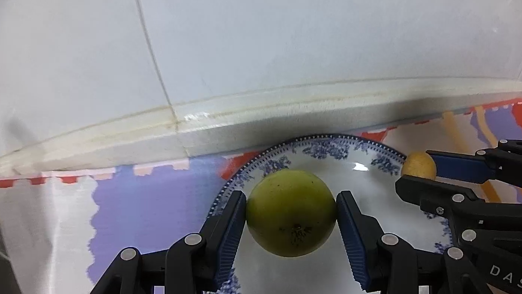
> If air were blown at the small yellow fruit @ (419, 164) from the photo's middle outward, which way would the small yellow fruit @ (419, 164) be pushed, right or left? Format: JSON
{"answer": "right"}
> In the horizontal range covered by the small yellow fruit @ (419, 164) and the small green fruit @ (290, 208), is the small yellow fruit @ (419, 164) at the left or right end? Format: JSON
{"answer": "right"}
